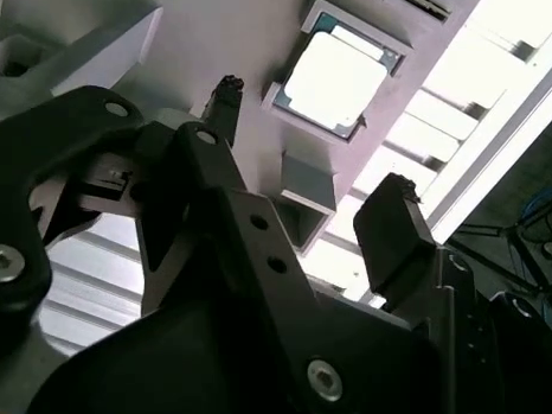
**Question:** What's the range from the camera to the spot at pixel <289, 74>?
**Answer:** around 243 mm

**Question:** What's the range from the camera to the spot at pixel <152, 95>?
**Answer:** around 263 mm

**Question:** What's the range from the camera to the spot at pixel <402, 150>?
**Answer:** around 286 mm

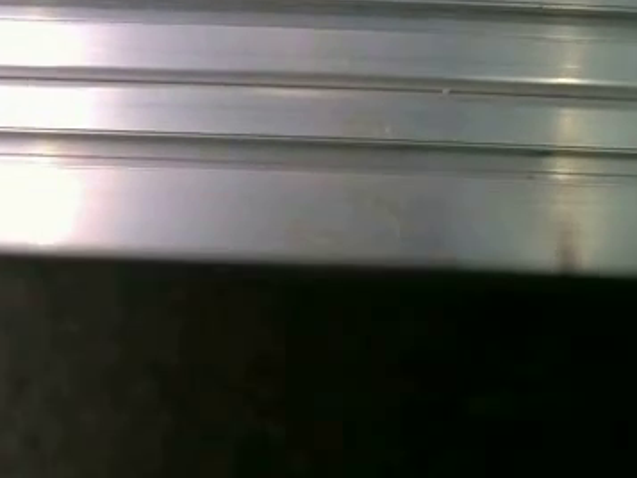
**Question:** What's the range from the camera to the spot at pixel <436, 56>?
**Answer:** around 202 mm

**Question:** What's the range from the camera to the spot at pixel <59, 75>?
**Answer:** around 201 mm

**Question:** What's the range from the camera to the spot at pixel <140, 6>?
**Answer:** around 200 mm

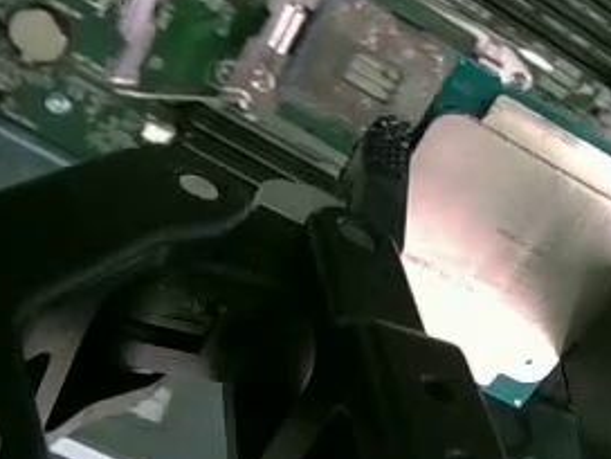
**Question:** What's the range from the camera to the spot at pixel <129, 403>?
**Answer:** around 107 mm

**Question:** What's the range from the camera to the spot at pixel <48, 12>?
**Answer:** around 348 mm

**Question:** What's the range from the camera to the spot at pixel <531, 205>?
**Answer:** around 141 mm

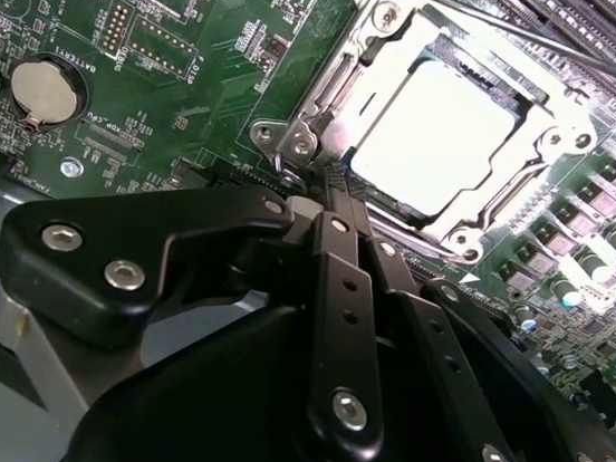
**Question:** What's the range from the camera to the spot at pixel <546, 17>?
**Answer:** around 130 mm

**Question:** What's the range from the camera to the spot at pixel <435, 94>?
**Answer:** around 135 mm

**Question:** What's the range from the camera to the spot at pixel <361, 246>?
**Answer:** around 123 mm

